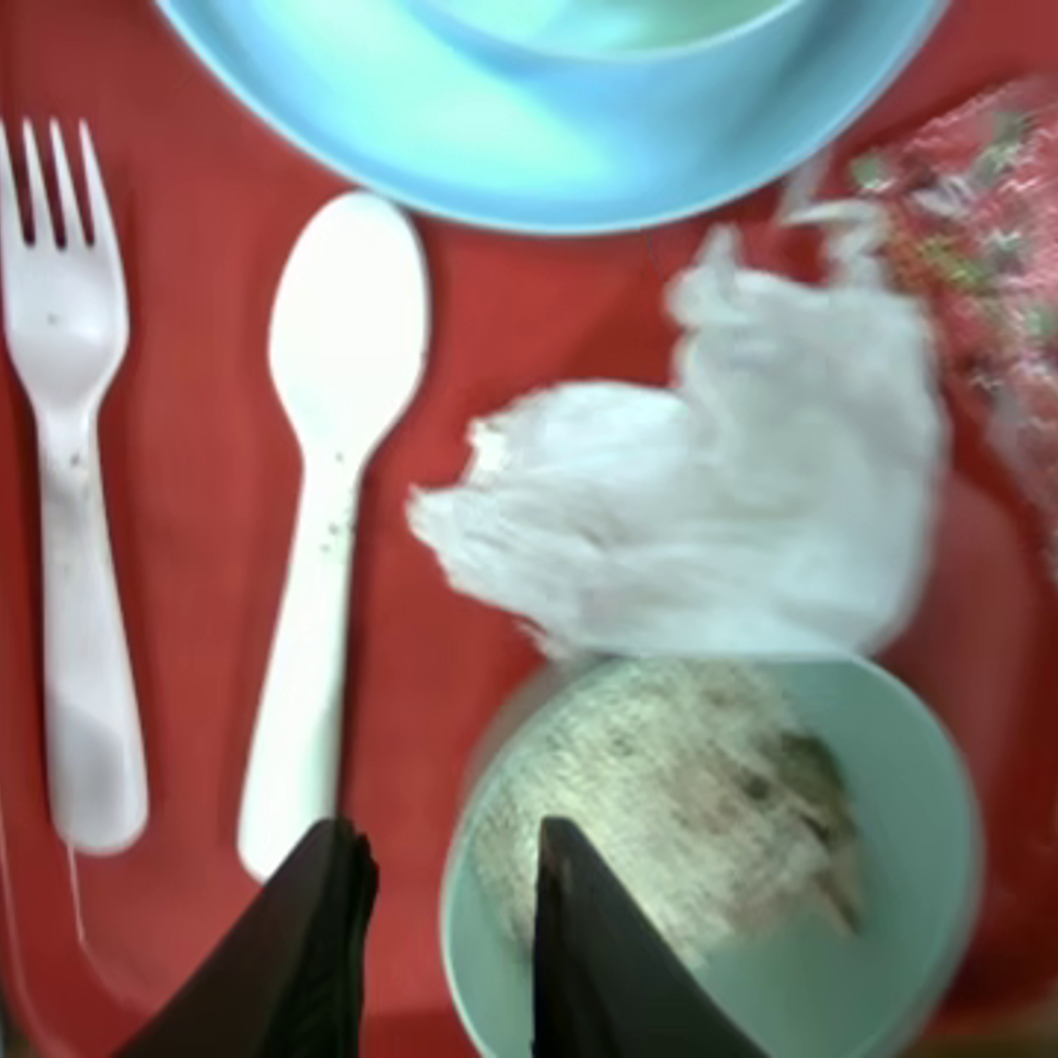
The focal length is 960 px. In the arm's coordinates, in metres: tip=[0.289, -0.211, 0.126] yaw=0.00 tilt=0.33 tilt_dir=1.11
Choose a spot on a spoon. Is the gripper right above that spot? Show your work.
Spoon: pixel (321, 504)
Where the gripper would land: (364, 583)
Gap right in the image: about -0.010 m
Gap up in the image: about 0.019 m
Image right, in the arm's axes = (cos(yaw), sin(yaw)) = (cos(0.00), sin(0.00)) = (1.000, 0.000)
Image up, in the arm's axes = (-sin(yaw), cos(yaw)) = (0.000, 1.000)
Move = gap right * image right + gap up * image up = -0.010 * (1.000, 0.000) + 0.019 * (0.000, 1.000) = (-0.010, 0.019) m
New position = tip + move = (0.289, -0.211) + (-0.010, 0.019) = (0.279, -0.192) m
Length of the move = sqrt((-0.010)^2 + 0.019^2) = 0.021 m
Lined up (within 0.02 m)? 0.021 >= 0.02, so no
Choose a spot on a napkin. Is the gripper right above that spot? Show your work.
Napkin: pixel (718, 468)
Where the gripper would land: (364, 583)
Gap right in the image: about 0.070 m
Gap up in the image: about 0.030 m
Image right, in the arm's axes = (cos(yaw), sin(yaw)) = (cos(0.00), sin(0.00)) = (1.000, 0.000)
Image up, in the arm's axes = (-sin(yaw), cos(yaw)) = (0.000, 1.000)
Move = gap right * image right + gap up * image up = 0.070 * (1.000, 0.000) + 0.030 * (0.000, 1.000) = (0.070, 0.030) m
New position = tip + move = (0.289, -0.211) + (0.070, 0.030) = (0.359, -0.181) m
Length of the move = sqrt(0.070^2 + 0.030^2) = 0.076 m
Lined up (within 0.02 m)? 0.076 >= 0.02, so no
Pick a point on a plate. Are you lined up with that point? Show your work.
Plate: pixel (539, 119)
Where the gripper would land: (364, 583)
Gap right in the image: about 0.037 m
Gap up in the image: about 0.103 m
Image right, in the arm's axes = (cos(yaw), sin(yaw)) = (cos(0.00), sin(0.00)) = (1.000, 0.000)
Image up, in the arm's axes = (-sin(yaw), cos(yaw)) = (0.000, 1.000)
Move = gap right * image right + gap up * image up = 0.037 * (1.000, 0.000) + 0.103 * (0.000, 1.000) = (0.037, 0.103) m
New position = tip + move = (0.289, -0.211) + (0.037, 0.103) = (0.326, -0.108) m
Length of the move = sqrt(0.037^2 + 0.103^2) = 0.109 m
Lined up (within 0.02 m)? 0.109 >= 0.02, so no
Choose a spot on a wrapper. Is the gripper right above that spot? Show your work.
Wrapper: pixel (1041, 324)
Where the gripper would land: (364, 583)
Gap right in the image: about 0.166 m
Gap up in the image: about 0.063 m
Image right, in the arm's axes = (cos(yaw), sin(yaw)) = (cos(0.00), sin(0.00)) = (1.000, 0.000)
Image up, in the arm's axes = (-sin(yaw), cos(yaw)) = (0.000, 1.000)
Move = gap right * image right + gap up * image up = 0.166 * (1.000, 0.000) + 0.063 * (0.000, 1.000) = (0.166, 0.063) m
New position = tip + move = (0.289, -0.211) + (0.166, 0.063) = (0.455, -0.148) m
Length of the move = sqrt(0.166^2 + 0.063^2) = 0.178 m
Lined up (within 0.02 m)? 0.178 >= 0.02, so no
